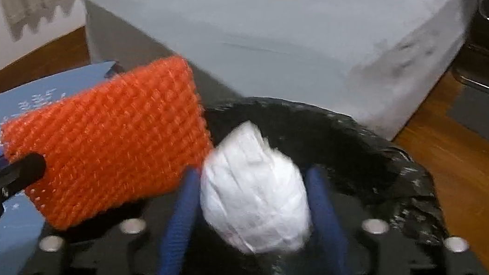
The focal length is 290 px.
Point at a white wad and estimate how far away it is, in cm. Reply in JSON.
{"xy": [258, 199], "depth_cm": 10.1}
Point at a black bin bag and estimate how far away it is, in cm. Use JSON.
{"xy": [393, 166], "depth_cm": 21.2}
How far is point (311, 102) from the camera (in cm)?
45.0
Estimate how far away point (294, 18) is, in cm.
64.1
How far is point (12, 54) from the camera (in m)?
1.575
